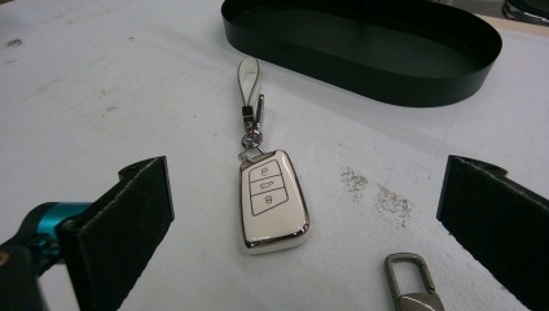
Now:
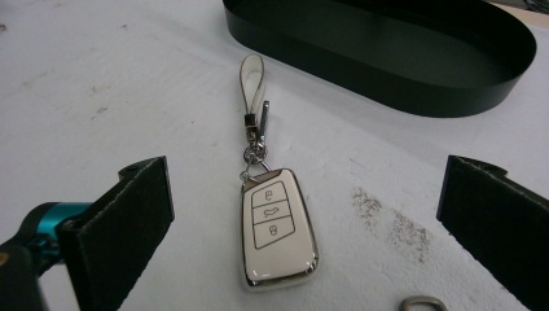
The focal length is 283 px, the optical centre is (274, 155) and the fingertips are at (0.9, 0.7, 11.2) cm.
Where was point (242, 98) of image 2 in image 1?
[239, 95]
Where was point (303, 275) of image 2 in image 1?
[295, 236]
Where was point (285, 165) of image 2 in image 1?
[279, 147]
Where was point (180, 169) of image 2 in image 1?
[183, 156]
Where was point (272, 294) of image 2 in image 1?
[269, 257]
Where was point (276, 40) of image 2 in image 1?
[270, 44]
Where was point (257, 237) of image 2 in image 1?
[254, 206]
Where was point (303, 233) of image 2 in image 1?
[295, 201]
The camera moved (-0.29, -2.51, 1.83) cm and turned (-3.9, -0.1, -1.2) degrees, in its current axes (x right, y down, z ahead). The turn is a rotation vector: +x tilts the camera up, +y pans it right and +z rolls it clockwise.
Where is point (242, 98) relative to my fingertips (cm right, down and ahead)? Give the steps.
Same point in image 1: (239, 95)
Lens distortion: small
With the camera's turn undone = (239, 95) rotated by (3.9, 0.1, 1.2) degrees = (240, 74)
Disparity in y = 74 - 98 = -24 px
Pixels from centre = 74 - 155 = -81 px
Depth = (focal length * move down - pixels from centre * move ahead) / disparity = (283 * (-2.51) - (-81) * 1.83) / (-24) = (-710.33 - (-148.23)) / (-24) = -562.1 / (-24) = 23.4 cm
Right of the camera = (x - centre x) * depth / focal length = (242 - 274) * 23.4 / 283 = -2.6 cm
Down from the camera = (y - centre y) * depth / focal length = (98 - 155) * 23.4 / 283 = -4.7 cm
From the fingertips = (right, down, depth) - fingertips = (-2.6, -4.7, 23.4) - (0.9, 0.7, 11.2) = (-3.5, -5.4, 12.2) cm
If I closed now, would that point be between the fingertips? no
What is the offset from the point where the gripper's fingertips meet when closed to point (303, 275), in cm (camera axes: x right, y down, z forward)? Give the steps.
Same point in image 1: (295, 236)
Lens distortion: small
With the camera's turn undone = (295, 236) rotated by (3.9, 0.1, 1.2) degrees = (294, 216)
Disparity in y = 216 - 275 = -59 px
Pixels from centre = 216 - 155 = 61 px
Depth = (focal length * move down - pixels from centre * move ahead) / disparity = (283 * (-2.51) - 61 * 1.83) / (-59) = (-710.33 - 111.63) / (-59) = -821.96 / (-59) = 13.9 cm
Right of the camera = (x - centre x) * depth / focal length = (303 - 274) * 13.9 / 283 = 1.4 cm
Down from the camera = (y - centre y) * depth / focal length = (275 - 155) * 13.9 / 283 = 5.9 cm
From the fingertips = (right, down, depth) - fingertips = (1.4, 5.9, 13.9) - (0.9, 0.7, 11.2) = (0.5, 5.2, 2.7) cm
If I closed now, would that point be between the fingertips? no
